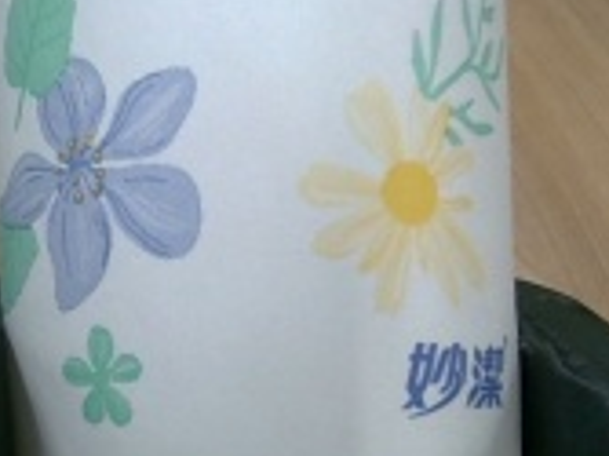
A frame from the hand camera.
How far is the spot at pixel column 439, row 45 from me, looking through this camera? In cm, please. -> Approx. 7.9 centimeters.
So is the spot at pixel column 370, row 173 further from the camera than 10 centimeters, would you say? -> No.
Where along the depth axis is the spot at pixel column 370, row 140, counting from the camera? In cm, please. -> Approx. 7.5 centimeters.
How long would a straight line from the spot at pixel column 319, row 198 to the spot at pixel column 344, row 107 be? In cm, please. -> Approx. 0.9 centimeters.
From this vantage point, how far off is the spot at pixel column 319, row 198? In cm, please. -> Approx. 7.3 centimeters.
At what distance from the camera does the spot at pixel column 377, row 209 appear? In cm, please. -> Approx. 7.5 centimeters.
